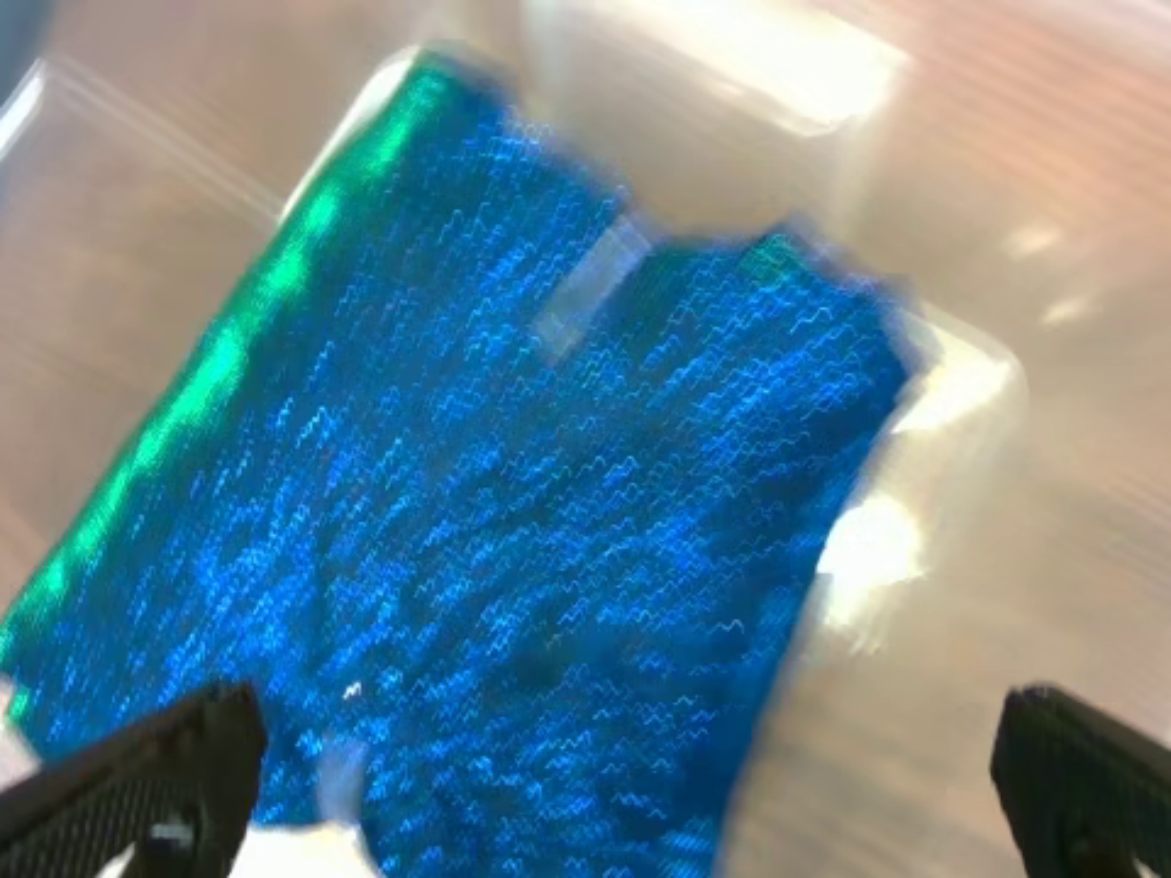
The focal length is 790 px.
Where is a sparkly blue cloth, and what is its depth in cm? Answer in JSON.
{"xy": [457, 528], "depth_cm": 22.5}
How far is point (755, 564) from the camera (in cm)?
21.3
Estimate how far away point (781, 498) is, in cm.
21.2
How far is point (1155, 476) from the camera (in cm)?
24.9
